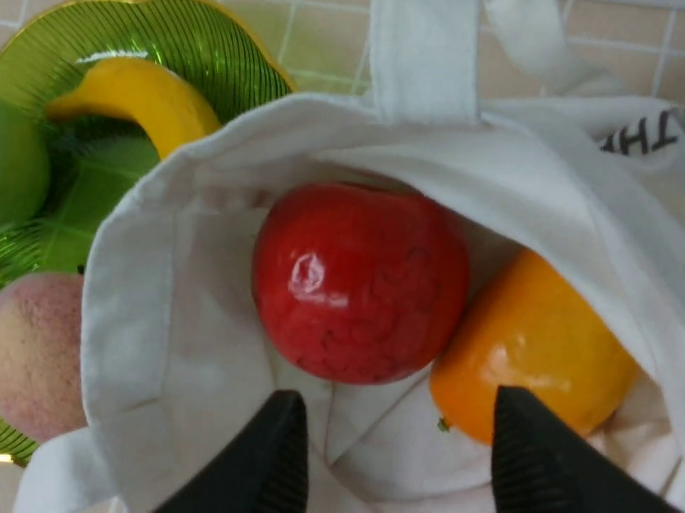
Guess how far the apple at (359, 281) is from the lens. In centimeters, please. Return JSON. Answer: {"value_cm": 19.5}
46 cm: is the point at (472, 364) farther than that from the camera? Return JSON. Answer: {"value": false}
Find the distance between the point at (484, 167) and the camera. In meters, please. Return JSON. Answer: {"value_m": 0.172}
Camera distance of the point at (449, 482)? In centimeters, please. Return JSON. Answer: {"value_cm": 25.8}
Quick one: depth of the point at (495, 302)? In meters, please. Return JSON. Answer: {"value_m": 0.222}
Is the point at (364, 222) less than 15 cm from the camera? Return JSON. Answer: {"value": false}
